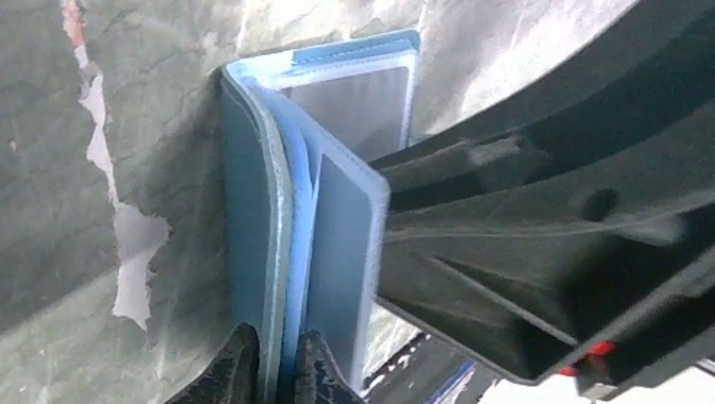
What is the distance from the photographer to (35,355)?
142 mm

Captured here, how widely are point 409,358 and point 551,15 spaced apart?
0.178 meters

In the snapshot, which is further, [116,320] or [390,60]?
[390,60]

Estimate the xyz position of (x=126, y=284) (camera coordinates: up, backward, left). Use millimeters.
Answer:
(-21, -157, 60)

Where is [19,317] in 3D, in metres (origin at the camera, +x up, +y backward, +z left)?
(-0.026, -0.135, 0.077)

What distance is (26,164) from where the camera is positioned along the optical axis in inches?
4.93

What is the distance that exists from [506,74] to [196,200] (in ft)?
0.561

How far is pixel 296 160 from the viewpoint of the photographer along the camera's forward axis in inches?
4.90

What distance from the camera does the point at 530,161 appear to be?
0.563 ft

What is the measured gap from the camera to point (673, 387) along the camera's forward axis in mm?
1022

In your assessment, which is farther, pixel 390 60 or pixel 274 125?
pixel 390 60

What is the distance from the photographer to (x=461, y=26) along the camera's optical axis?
0.243m

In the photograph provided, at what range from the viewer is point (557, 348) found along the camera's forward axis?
0.177m

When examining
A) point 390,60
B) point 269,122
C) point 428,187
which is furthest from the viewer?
point 390,60

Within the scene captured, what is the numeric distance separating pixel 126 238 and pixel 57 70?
45 mm

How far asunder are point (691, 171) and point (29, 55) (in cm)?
13.2

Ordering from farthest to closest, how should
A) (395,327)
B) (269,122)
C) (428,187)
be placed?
(395,327), (428,187), (269,122)

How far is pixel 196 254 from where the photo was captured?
0.569 ft

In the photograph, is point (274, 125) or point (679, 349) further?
point (679, 349)

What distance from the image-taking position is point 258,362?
12.0 centimetres

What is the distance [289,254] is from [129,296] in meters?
0.065

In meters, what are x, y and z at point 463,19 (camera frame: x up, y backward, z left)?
(0.066, -0.240, -0.038)

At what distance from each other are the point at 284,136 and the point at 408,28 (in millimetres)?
100
